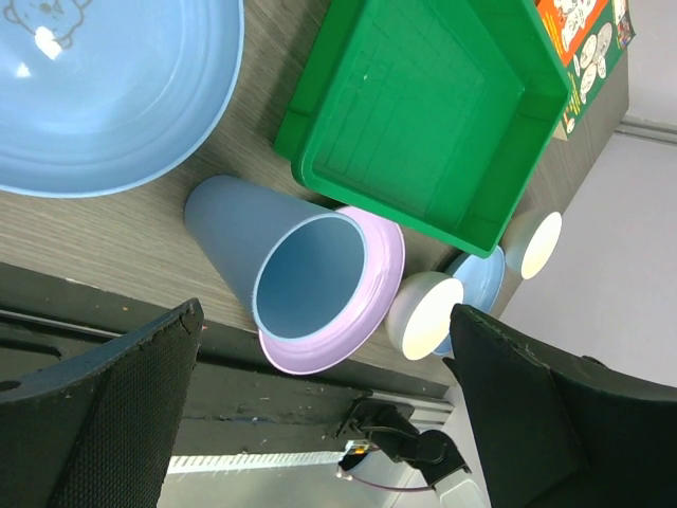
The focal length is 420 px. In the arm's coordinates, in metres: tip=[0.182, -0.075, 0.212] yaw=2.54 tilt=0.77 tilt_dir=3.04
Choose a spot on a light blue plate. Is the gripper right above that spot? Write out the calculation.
Light blue plate: pixel (116, 87)
Where the gripper would land: (153, 178)
Error right in the picture ~ -0.002 m
Error up in the picture ~ 0.051 m
Picture right, in the arm's axes = (cos(yaw), sin(yaw)) = (cos(2.54), sin(2.54)) = (-0.824, 0.566)
Picture up, in the arm's axes = (-sin(yaw), cos(yaw)) = (-0.566, -0.824)
Move = error right * picture right + error up * picture up = -0.002 * (-0.824, 0.566) + 0.051 * (-0.566, -0.824) = (-0.027, -0.043) m
Goal = tip + move = (0.182, -0.075) + (-0.027, -0.043) = (0.155, -0.118) m
Length of the move = sqrt((-0.027)**2 + (-0.043)**2) = 0.051 m
Lined up (within 0.02 m)? 0.051 >= 0.02, so no
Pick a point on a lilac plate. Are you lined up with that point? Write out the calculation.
Lilac plate: pixel (311, 355)
Where the gripper would land: (153, 178)
Error right in the picture ~ 0.130 m
Error up in the picture ~ -0.246 m
Picture right, in the arm's axes = (cos(yaw), sin(yaw)) = (cos(2.54), sin(2.54)) = (-0.824, 0.566)
Picture up, in the arm's axes = (-sin(yaw), cos(yaw)) = (-0.566, -0.824)
Move = error right * picture right + error up * picture up = 0.130 * (-0.824, 0.566) + (-0.246) * (-0.566, -0.824) = (0.032, 0.276) m
Goal = tip + move = (0.182, -0.075) + (0.032, 0.276) = (0.214, 0.201) m
Length of the move = sqrt(0.032**2 + 0.276**2) = 0.278 m
Lined up (within 0.02 m)? 0.278 >= 0.02, so no
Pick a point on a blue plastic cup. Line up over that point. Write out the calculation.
Blue plastic cup: pixel (290, 256)
Where the gripper would land: (153, 178)
Error right in the picture ~ 0.074 m
Error up in the picture ~ -0.068 m
Picture right, in the arm's axes = (cos(yaw), sin(yaw)) = (cos(2.54), sin(2.54)) = (-0.824, 0.566)
Picture up, in the arm's axes = (-sin(yaw), cos(yaw)) = (-0.566, -0.824)
Move = error right * picture right + error up * picture up = 0.074 * (-0.824, 0.566) + (-0.068) * (-0.566, -0.824) = (-0.022, 0.098) m
Goal = tip + move = (0.182, -0.075) + (-0.022, 0.098) = (0.160, 0.023) m
Length of the move = sqrt((-0.022)**2 + 0.098**2) = 0.100 m
Lined up before the move (within 0.02 m)? 0.100 >= 0.02, so no
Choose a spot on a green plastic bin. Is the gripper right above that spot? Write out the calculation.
Green plastic bin: pixel (426, 106)
Where the gripper would land: (153, 178)
Error right in the picture ~ 0.301 m
Error up in the picture ~ 0.004 m
Picture right, in the arm's axes = (cos(yaw), sin(yaw)) = (cos(2.54), sin(2.54)) = (-0.824, 0.566)
Picture up, in the arm's axes = (-sin(yaw), cos(yaw)) = (-0.566, -0.824)
Move = error right * picture right + error up * picture up = 0.301 * (-0.824, 0.566) + 0.004 * (-0.566, -0.824) = (-0.250, 0.167) m
Goal = tip + move = (0.182, -0.075) + (-0.250, 0.167) = (-0.068, 0.092) m
Length of the move = sqrt((-0.250)**2 + 0.167**2) = 0.301 m
Lined up (within 0.02 m)? 0.301 >= 0.02, so no
